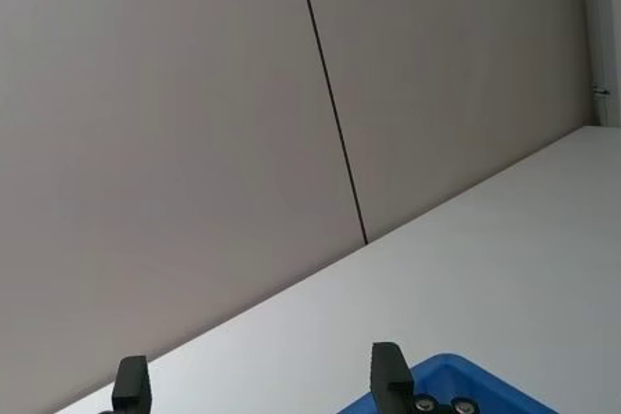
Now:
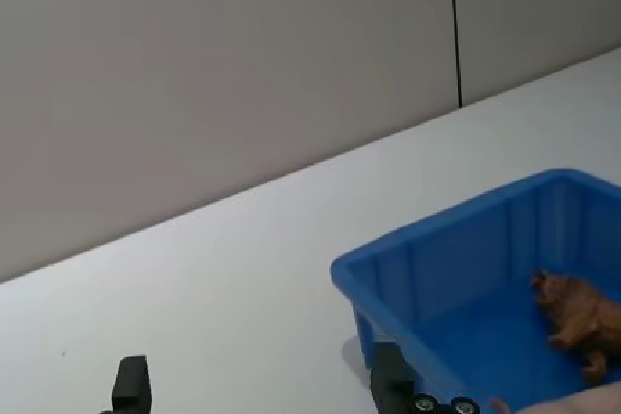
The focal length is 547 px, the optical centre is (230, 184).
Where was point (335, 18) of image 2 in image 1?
[227, 178]
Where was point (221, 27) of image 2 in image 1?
[109, 202]
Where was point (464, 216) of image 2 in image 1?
out of view
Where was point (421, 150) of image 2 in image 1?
[328, 299]
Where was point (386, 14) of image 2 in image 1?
[278, 167]
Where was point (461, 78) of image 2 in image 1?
[362, 215]
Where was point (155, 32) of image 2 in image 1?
[38, 216]
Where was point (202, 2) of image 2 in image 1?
[86, 180]
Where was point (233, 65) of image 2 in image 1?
[125, 237]
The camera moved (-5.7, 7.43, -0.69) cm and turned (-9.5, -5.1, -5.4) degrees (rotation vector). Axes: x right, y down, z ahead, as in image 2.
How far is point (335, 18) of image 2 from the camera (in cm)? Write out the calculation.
Same point in image 1: (227, 178)
Lens distortion: small
Without the rotation = (227, 178) rotated by (9.5, 5.1, 5.4) degrees = (281, 88)
Shift in y = 88 - 18 = 70 px
Pixels from centre = 88 - 184 = -96 px
Depth = (focal length * move down - pixels from centre * move ahead) / shift = (547 * 7.43 - (-96) * (-0.69)) / 70 = (4064.21 - 66.24) / 70 = 3997.97 / 70 = 57.1 cm
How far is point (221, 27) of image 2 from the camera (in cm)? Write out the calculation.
Same point in image 1: (109, 202)
Lens distortion: small
Without the rotation = (109, 202) rotated by (9.5, 5.1, 5.4) degrees = (161, 102)
Shift in y = 102 - 27 = 75 px
Pixels from centre = 102 - 184 = -82 px
Depth = (focal length * move down - pixels from centre * move ahead) / shift = (547 * 7.43 - (-82) * (-0.69)) / 75 = (4064.21 - 56.58) / 75 = 4007.63 / 75 = 53.4 cm
